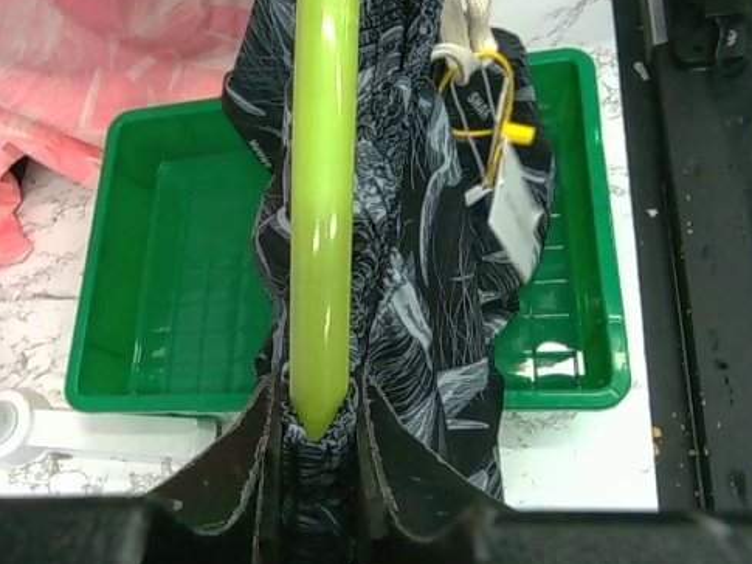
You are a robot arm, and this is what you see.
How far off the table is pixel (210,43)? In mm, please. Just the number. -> 59
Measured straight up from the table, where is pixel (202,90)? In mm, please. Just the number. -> 33
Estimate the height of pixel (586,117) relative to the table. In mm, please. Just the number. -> 61
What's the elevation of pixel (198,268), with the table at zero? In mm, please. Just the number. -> 0
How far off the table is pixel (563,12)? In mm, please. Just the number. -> 0
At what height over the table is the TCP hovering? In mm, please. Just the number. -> 284
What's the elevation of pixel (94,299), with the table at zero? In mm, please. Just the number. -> 58
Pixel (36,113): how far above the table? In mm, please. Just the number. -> 90
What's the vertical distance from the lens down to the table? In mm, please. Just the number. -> 427
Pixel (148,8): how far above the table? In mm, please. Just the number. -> 112
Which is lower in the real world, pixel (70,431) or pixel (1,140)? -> pixel (70,431)
